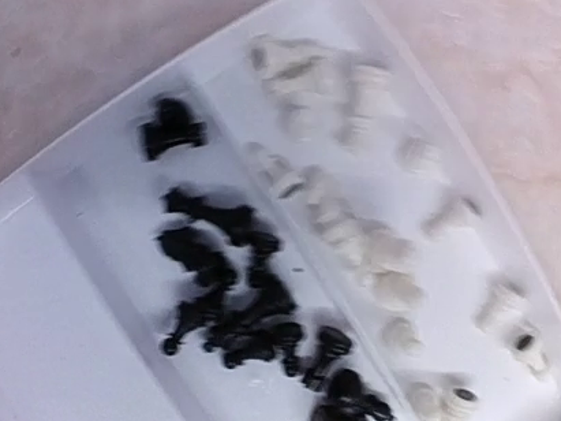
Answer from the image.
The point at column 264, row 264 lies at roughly 214 mm from the camera.
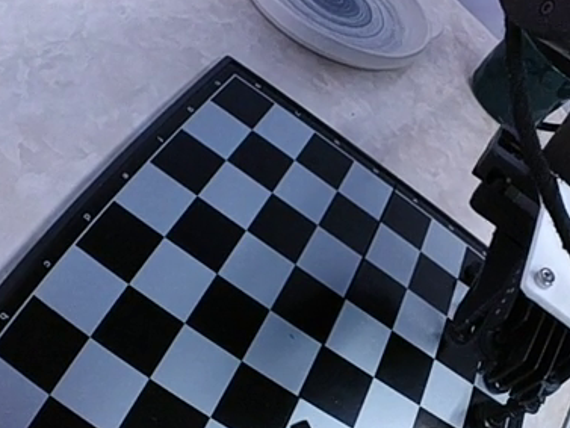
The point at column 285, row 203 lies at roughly 300 mm from the camera.
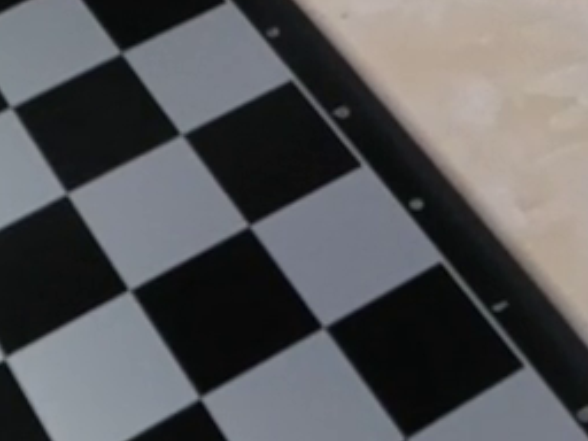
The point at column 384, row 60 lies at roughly 318 mm from the camera.
